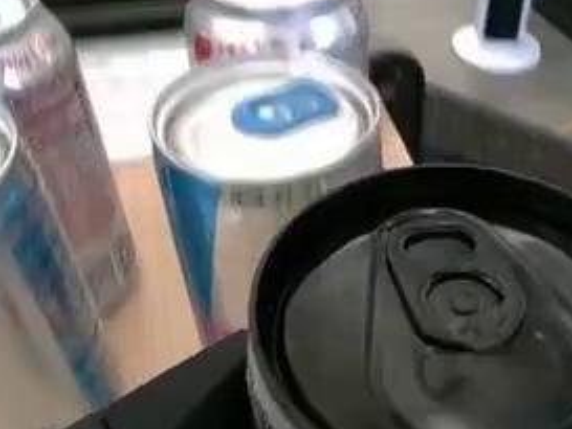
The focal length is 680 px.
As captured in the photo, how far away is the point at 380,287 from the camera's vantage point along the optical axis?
3.51 inches

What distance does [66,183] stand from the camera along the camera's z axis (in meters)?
0.25

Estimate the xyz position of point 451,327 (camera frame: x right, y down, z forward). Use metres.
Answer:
(0.021, 0.014, 0.082)

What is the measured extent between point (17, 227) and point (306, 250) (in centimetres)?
8.0

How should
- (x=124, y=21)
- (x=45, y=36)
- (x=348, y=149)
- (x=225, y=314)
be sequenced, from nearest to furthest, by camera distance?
(x=348, y=149) < (x=225, y=314) < (x=45, y=36) < (x=124, y=21)

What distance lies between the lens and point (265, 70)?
167 millimetres

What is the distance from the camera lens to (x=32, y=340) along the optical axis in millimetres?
164

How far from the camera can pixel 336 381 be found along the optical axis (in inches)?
3.28

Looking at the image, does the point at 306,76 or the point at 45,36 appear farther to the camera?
the point at 45,36

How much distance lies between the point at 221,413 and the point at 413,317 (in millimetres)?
28

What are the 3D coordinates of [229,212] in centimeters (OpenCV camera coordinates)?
(-1.1, 0.0, 14.9)

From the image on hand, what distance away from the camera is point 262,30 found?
0.727ft

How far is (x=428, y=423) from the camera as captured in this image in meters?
0.07

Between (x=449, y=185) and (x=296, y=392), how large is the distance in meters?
0.04

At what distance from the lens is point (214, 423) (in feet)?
0.28

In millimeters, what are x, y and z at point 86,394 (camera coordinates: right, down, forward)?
(-52, 48, 187)

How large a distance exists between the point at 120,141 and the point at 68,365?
274 mm

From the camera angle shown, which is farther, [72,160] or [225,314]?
[72,160]

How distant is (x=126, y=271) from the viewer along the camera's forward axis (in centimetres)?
28.3

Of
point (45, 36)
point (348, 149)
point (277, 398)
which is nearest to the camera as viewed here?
point (277, 398)

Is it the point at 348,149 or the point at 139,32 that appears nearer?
the point at 348,149

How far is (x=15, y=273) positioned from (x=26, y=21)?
0.10m

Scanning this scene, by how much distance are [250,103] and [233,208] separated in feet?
0.09
